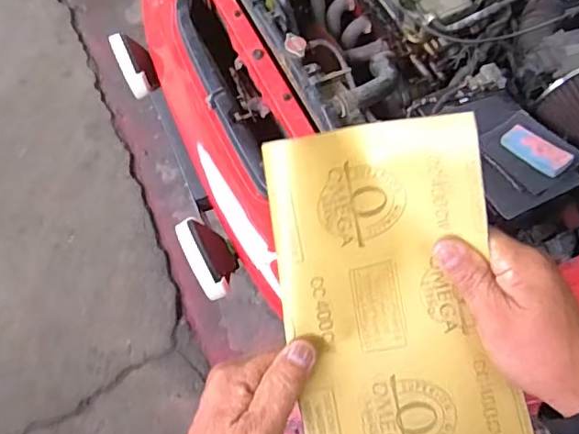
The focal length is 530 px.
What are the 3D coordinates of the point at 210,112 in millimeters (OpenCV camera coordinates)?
(-169, -226, 1129)

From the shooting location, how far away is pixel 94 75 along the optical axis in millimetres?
1832

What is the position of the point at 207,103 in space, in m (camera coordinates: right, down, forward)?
(-0.175, -0.246, 1.130)

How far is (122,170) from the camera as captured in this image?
166.3 cm

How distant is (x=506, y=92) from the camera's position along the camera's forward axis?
0.96 m

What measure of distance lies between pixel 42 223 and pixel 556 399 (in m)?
1.55

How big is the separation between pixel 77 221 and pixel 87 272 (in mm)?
183

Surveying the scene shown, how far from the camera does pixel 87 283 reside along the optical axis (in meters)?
1.47

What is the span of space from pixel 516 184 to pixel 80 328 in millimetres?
1113

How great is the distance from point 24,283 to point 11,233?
192 millimetres

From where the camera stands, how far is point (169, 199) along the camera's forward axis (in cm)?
160.4

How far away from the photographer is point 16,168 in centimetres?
168.7

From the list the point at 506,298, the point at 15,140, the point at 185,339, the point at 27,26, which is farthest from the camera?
the point at 27,26

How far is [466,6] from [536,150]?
40.7 centimetres

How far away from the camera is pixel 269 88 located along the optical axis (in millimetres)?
1045

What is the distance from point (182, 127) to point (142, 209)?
47.5cm

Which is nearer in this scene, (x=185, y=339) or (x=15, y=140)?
(x=185, y=339)

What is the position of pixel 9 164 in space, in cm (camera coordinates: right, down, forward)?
(-88.3, -16.9, 169.3)

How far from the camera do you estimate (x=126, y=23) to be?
182.5 centimetres

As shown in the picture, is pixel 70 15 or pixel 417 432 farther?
pixel 70 15

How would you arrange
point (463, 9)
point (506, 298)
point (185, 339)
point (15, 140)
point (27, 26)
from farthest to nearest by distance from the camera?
point (27, 26), point (15, 140), point (185, 339), point (463, 9), point (506, 298)

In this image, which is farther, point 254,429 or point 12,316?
point 12,316

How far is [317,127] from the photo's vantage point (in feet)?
3.27
